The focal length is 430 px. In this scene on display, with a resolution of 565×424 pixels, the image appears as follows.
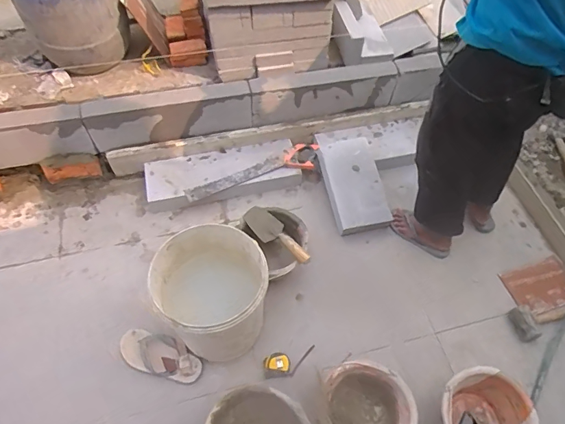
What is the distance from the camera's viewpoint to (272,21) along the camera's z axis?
78.39 inches

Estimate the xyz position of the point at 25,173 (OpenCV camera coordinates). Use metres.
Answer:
(-0.938, -0.139, 1.595)

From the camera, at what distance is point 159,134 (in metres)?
1.582

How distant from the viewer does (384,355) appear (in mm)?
1333

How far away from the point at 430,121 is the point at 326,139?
0.660 meters

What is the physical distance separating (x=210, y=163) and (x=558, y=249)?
4.435ft

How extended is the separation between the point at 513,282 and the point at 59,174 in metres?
1.659

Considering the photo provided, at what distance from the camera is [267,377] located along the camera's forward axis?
50.55 inches

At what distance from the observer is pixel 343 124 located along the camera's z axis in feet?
5.760

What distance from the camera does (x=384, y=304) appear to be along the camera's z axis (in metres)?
1.432

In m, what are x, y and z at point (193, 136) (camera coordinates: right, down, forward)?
(-0.334, -0.284, 1.624)

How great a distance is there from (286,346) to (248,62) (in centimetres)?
143.3

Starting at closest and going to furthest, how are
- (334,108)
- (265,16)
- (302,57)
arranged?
(334,108)
(265,16)
(302,57)

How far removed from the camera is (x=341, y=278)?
57.93 inches

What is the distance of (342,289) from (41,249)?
1.059 meters

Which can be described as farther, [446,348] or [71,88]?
[71,88]

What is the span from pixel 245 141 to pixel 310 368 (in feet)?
2.843

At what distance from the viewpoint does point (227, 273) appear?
4.083ft

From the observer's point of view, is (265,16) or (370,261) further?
(265,16)

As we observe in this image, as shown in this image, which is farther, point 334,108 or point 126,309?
point 334,108

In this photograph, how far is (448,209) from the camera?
1.358 meters

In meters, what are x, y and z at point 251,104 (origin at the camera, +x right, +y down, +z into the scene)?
(-0.115, -0.399, 1.587)

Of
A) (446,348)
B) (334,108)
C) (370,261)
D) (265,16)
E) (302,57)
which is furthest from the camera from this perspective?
(302,57)
